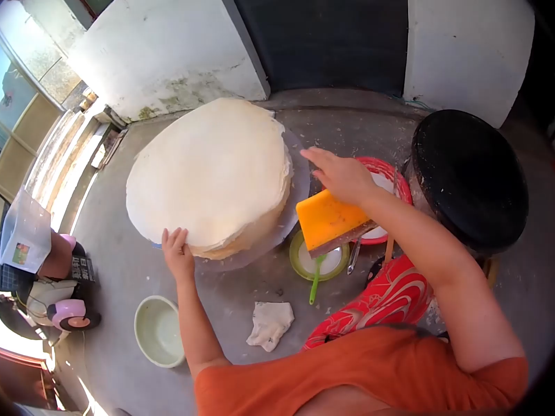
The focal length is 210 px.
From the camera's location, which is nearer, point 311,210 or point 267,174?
point 311,210

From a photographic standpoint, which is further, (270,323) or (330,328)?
(270,323)

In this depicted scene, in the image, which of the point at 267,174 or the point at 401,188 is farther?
the point at 401,188

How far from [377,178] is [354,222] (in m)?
0.598

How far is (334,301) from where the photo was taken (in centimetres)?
76.6

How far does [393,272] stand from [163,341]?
0.981 metres

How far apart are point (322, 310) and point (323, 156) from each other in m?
0.639

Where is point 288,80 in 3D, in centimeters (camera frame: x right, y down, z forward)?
(7.8, -81.8, 119.6)

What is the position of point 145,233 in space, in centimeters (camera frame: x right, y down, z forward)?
(-36.2, 7.5, 50.6)

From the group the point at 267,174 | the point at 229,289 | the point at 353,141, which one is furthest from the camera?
the point at 353,141

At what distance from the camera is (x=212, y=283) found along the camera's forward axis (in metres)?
0.904

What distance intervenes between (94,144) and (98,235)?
112.3cm

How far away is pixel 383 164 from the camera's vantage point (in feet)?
2.754

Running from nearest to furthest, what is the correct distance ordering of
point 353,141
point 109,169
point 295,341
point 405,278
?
1. point 405,278
2. point 295,341
3. point 353,141
4. point 109,169

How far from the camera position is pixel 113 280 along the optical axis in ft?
3.399

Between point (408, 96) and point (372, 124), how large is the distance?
0.331 metres

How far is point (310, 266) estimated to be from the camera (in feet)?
2.812

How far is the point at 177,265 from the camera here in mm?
421

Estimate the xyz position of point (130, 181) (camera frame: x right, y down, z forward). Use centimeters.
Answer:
(-48.0, -8.1, 57.5)

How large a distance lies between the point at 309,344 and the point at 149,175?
2.161 ft

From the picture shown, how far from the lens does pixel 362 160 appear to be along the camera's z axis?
0.870 metres

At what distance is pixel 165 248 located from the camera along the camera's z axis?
1.499ft

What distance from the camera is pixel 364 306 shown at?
41.8 centimetres
